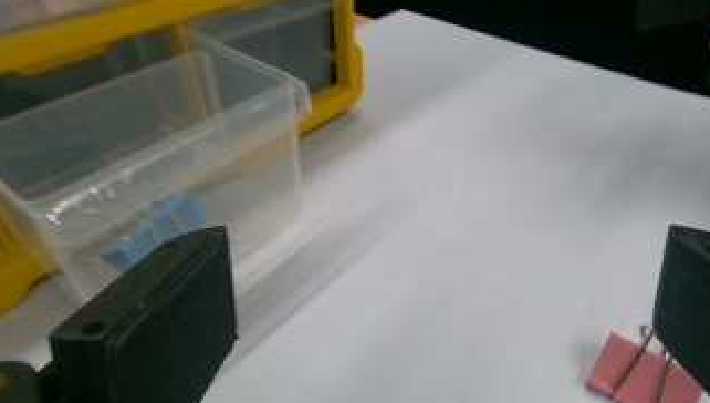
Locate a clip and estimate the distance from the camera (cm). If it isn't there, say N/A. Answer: (646, 381), 19.8 centimeters
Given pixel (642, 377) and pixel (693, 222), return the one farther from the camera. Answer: pixel (693, 222)
